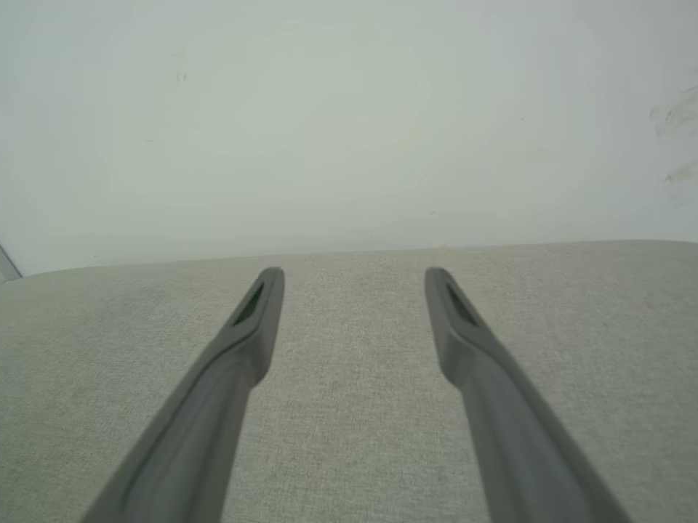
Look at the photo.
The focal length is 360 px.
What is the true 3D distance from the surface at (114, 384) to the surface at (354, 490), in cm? 23.8
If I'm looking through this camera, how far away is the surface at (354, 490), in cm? 20.8
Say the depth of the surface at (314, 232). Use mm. 670
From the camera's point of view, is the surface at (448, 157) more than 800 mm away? No.
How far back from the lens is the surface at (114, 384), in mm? 312
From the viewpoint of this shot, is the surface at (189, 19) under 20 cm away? No.
